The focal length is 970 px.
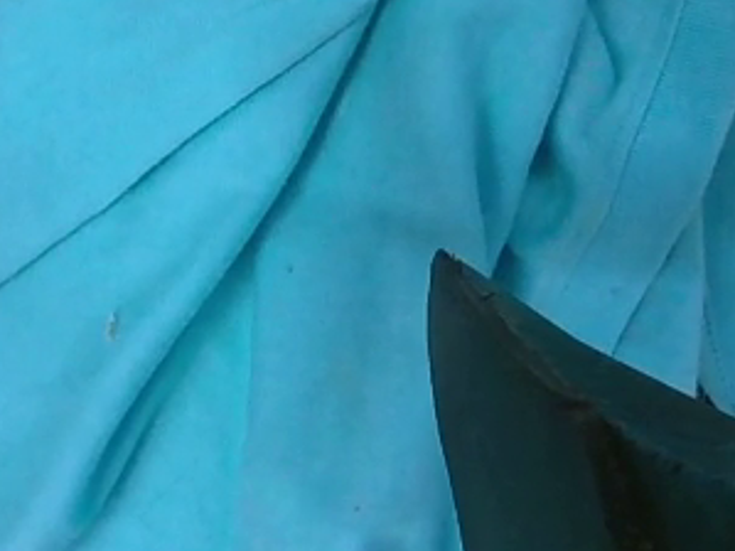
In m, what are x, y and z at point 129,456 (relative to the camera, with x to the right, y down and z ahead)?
(-0.065, 0.048, 0.261)

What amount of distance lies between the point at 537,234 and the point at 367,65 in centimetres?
5.2

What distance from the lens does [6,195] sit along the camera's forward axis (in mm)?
243

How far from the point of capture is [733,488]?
6.7 centimetres

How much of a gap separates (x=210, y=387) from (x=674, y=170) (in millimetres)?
124

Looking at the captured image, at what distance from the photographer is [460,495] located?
0.13m

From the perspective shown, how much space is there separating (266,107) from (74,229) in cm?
6.5

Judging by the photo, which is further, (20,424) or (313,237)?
(20,424)

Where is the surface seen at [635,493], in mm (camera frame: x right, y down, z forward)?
(19, 16, 76)

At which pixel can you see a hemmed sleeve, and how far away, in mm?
(706,119), 201 mm

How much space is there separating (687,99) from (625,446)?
13.6cm

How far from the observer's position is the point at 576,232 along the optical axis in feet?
0.69

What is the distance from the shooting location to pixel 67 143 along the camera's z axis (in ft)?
0.77

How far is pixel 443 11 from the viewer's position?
201 mm

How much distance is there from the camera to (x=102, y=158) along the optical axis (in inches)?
9.15

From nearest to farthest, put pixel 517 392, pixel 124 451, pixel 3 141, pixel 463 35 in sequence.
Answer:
pixel 517 392 < pixel 463 35 < pixel 3 141 < pixel 124 451

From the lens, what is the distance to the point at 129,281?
0.24m

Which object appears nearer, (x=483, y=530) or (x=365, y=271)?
(x=483, y=530)
